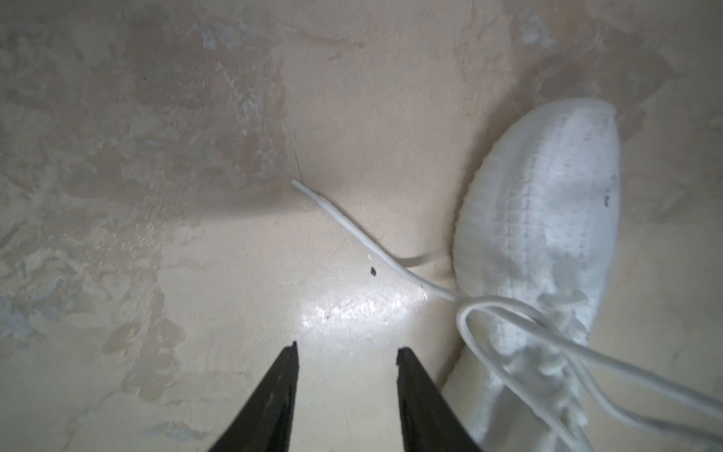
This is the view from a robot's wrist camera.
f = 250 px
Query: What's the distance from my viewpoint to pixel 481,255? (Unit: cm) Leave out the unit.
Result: 13.8
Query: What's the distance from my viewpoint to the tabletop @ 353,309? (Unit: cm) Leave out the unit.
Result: 16.4
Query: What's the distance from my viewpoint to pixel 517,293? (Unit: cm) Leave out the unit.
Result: 12.9
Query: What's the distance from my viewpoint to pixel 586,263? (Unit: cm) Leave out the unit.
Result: 13.6
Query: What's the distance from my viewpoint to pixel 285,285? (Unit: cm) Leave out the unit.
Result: 15.5
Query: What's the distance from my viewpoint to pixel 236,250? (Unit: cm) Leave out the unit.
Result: 14.8
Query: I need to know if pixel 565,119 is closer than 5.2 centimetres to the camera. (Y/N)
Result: N
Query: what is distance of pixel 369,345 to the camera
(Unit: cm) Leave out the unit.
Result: 17.1
